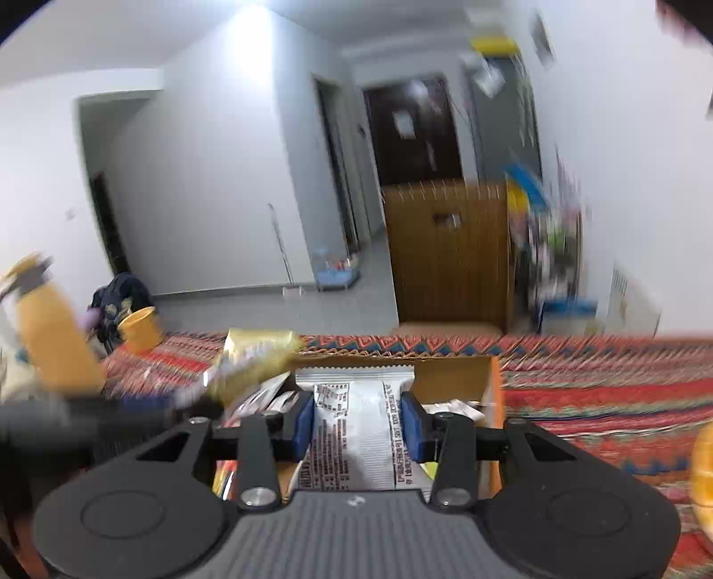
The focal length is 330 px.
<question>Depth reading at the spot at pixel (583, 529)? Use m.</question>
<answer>Approximately 0.04 m.</answer>
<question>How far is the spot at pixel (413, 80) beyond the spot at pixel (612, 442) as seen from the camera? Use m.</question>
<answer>Approximately 3.25 m.</answer>
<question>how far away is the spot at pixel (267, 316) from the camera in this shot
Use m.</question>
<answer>Approximately 2.62 m.</answer>
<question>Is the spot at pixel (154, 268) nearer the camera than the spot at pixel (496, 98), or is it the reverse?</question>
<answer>The spot at pixel (496, 98).</answer>
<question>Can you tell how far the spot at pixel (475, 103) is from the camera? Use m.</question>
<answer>Approximately 2.13 m.</answer>
